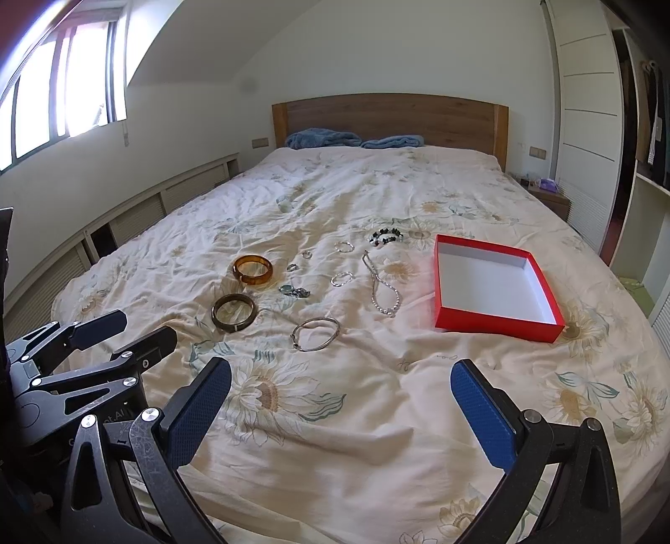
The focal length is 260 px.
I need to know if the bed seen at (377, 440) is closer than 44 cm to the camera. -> yes
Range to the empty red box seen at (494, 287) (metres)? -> 0.395 m
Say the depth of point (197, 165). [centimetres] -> 164.5 cm
